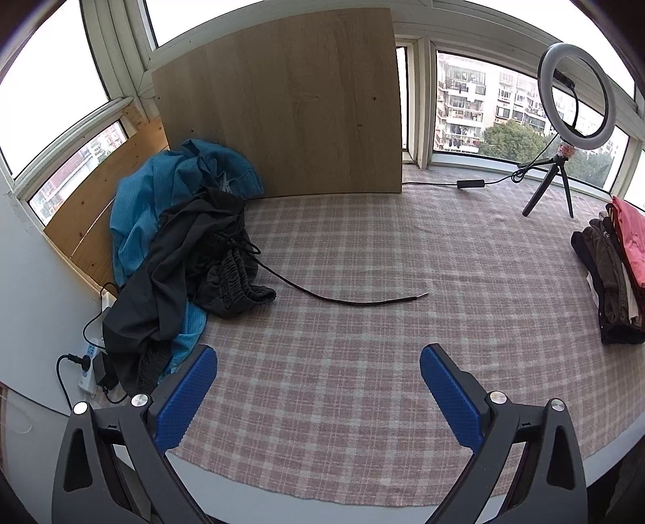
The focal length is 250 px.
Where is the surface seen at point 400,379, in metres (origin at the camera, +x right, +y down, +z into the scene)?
(0.106, 0.140, 0.291)

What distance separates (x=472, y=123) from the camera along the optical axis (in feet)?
1.520

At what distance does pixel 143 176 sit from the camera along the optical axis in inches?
15.96

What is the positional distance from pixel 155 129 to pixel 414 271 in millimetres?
742

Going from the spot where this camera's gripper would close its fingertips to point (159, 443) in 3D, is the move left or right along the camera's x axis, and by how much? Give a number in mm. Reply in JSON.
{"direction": "left", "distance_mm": 48}

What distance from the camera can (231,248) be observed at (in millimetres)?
408

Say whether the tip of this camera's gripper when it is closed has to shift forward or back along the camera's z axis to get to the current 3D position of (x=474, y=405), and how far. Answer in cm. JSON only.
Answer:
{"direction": "back", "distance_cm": 7.3}

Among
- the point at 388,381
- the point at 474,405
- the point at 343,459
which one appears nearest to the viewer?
the point at 474,405

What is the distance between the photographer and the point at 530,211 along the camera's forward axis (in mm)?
428

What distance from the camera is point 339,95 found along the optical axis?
0.378 meters

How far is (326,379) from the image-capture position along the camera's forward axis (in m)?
0.304

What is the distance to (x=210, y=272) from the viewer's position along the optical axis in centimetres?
39.4

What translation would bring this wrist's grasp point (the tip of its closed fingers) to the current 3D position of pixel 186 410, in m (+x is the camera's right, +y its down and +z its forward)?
(-0.047, 0.015, -0.061)

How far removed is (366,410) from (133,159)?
0.716 metres

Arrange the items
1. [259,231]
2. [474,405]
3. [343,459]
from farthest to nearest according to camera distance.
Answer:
[259,231] → [343,459] → [474,405]

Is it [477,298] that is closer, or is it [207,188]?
[477,298]

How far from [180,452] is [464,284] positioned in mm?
513

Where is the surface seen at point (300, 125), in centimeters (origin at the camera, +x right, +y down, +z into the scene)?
(-3.7, -28.9, 42.9)

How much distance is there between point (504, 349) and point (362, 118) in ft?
1.533

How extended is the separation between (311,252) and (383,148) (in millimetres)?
252

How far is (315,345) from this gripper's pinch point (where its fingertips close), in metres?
0.214

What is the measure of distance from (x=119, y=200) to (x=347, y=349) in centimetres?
51.4

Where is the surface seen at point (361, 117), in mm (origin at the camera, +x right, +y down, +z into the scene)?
(79, -292, 402)

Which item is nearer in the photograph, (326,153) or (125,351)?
(125,351)

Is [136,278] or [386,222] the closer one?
[136,278]

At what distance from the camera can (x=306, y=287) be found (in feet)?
1.289

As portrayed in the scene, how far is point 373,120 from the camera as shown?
402 mm
